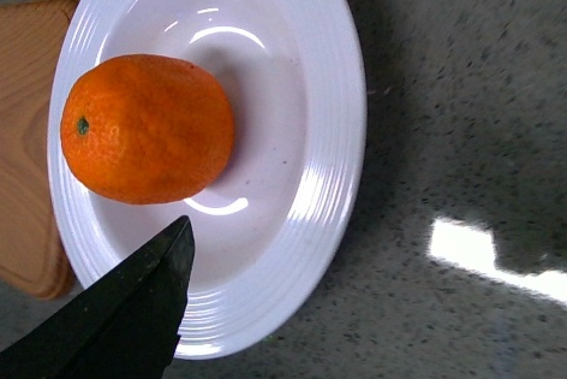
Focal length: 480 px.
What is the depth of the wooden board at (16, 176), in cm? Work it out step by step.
True span ~ 21.3 cm
Opposite edges: (16, 5), (16, 286)
Apparent span = 286 - 5 = 281 px
Distance = focal length * true span / apparent span = 480 * 21.3 / 281 = 36.4 cm
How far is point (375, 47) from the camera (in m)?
0.21
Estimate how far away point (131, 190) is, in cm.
20.1
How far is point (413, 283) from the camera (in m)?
0.20
